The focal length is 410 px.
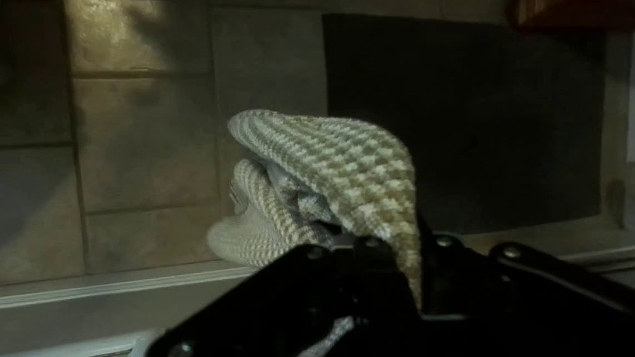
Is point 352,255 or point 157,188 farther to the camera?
point 157,188

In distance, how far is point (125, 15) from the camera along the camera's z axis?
2.933ft

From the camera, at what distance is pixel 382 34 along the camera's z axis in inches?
40.88

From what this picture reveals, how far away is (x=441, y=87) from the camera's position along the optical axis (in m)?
1.09

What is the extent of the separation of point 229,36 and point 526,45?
0.81 m

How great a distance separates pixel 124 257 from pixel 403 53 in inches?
33.44

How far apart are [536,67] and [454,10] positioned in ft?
0.98

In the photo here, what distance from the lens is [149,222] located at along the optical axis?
3.113 ft

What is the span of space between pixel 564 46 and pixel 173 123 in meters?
1.10

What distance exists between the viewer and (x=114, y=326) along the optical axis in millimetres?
715

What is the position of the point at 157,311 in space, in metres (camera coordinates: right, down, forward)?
(-0.302, 0.252, 0.772)

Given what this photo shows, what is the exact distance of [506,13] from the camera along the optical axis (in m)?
1.13

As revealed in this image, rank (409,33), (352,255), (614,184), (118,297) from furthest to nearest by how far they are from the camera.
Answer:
(614,184) → (409,33) → (118,297) → (352,255)

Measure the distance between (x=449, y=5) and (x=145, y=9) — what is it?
0.76 metres

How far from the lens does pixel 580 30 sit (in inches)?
46.34

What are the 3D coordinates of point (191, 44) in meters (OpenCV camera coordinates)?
(-0.291, -0.308, 0.933)

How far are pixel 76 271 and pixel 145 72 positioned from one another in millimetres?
478

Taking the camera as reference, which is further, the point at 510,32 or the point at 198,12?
the point at 510,32

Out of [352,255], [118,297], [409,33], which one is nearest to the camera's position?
[352,255]

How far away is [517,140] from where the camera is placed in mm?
1170

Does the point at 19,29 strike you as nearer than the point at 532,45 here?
Yes

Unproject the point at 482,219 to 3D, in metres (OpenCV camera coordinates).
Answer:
(0.470, 0.118, 1.172)

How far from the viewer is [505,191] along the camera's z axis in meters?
1.18
